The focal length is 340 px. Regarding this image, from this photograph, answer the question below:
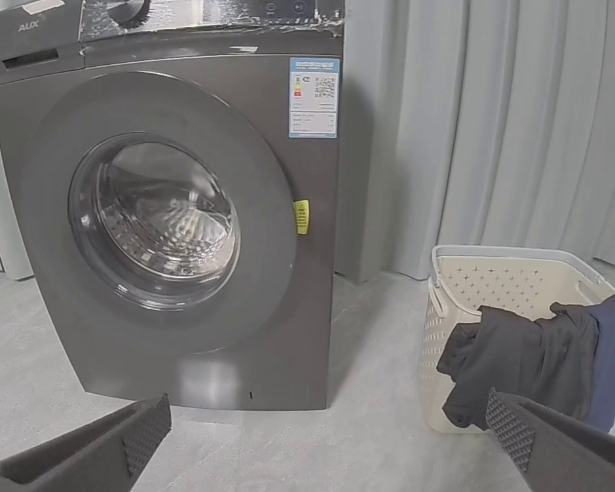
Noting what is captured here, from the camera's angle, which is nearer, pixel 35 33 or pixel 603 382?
pixel 35 33

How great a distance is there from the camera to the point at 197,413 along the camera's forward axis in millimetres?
720

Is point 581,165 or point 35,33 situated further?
point 581,165

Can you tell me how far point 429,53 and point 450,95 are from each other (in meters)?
0.145

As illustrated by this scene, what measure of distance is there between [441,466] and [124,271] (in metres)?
0.729

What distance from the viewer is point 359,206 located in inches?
42.84

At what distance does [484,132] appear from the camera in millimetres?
990

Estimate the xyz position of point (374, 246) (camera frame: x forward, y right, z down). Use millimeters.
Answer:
(1165, 230, 1)

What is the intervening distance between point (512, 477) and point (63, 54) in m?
1.086

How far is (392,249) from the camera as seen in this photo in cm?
123.9

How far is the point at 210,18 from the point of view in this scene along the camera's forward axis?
38.1 cm

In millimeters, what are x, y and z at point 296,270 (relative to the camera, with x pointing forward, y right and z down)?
(556, -18, 40)

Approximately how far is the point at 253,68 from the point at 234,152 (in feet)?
0.383

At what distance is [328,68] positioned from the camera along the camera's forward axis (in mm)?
419

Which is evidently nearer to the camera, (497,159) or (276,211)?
(276,211)

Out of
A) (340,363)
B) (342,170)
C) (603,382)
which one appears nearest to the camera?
(603,382)

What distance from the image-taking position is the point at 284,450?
646mm

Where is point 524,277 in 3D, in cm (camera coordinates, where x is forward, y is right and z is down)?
(72.5, 51.4, 7.9)

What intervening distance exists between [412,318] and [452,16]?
0.929 meters

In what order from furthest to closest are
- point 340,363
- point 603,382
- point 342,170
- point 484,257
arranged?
1. point 342,170
2. point 340,363
3. point 484,257
4. point 603,382

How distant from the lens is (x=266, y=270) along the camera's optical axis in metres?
0.511

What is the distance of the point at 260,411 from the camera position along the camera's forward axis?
730 mm

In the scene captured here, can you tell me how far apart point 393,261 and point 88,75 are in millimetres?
1098
